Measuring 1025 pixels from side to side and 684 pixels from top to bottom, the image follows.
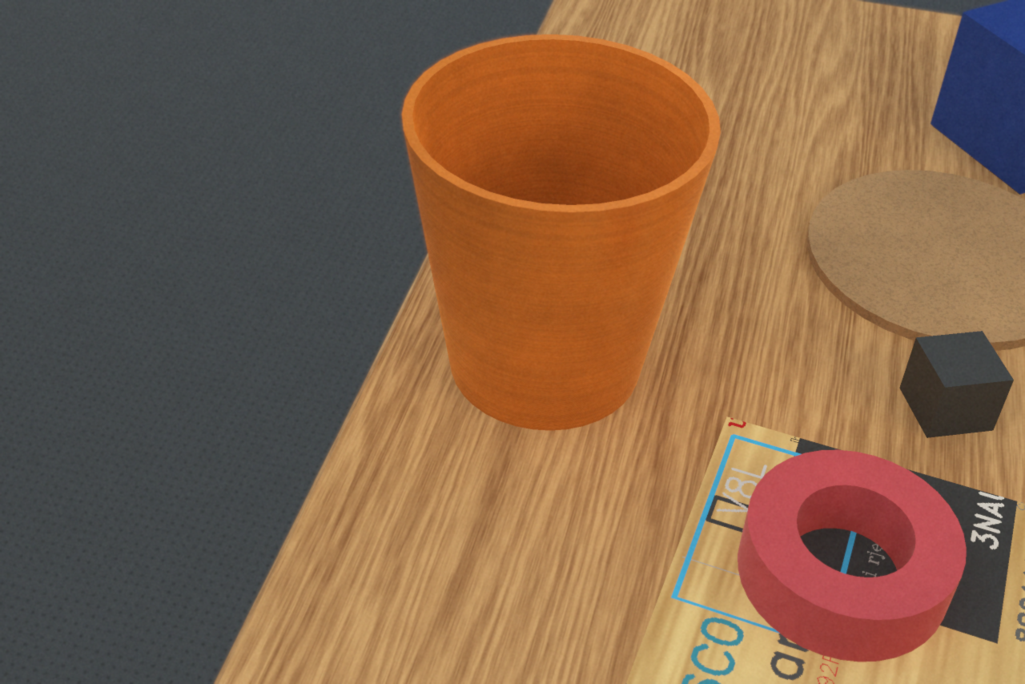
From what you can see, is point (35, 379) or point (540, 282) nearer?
point (540, 282)

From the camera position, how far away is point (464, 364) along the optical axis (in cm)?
40.2

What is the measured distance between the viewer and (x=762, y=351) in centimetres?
43.7

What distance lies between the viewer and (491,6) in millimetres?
2470

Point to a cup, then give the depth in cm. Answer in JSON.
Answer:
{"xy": [546, 269], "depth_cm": 35.1}

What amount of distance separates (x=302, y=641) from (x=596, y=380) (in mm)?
115

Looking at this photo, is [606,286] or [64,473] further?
[64,473]

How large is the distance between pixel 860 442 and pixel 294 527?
17.5 cm

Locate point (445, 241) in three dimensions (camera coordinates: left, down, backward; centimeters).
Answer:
(1.9, -2.8, -36.3)

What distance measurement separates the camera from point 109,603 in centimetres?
145.9

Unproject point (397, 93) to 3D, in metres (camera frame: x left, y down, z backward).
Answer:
(0.196, -0.424, -2.239)

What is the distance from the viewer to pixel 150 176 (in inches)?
80.44

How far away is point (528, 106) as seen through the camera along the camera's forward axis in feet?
1.337

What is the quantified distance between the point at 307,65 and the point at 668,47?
180.4cm

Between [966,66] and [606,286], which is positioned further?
[966,66]

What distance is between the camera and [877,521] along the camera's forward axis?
1.225ft

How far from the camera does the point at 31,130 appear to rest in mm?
2124

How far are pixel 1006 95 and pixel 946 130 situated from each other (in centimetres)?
3.8
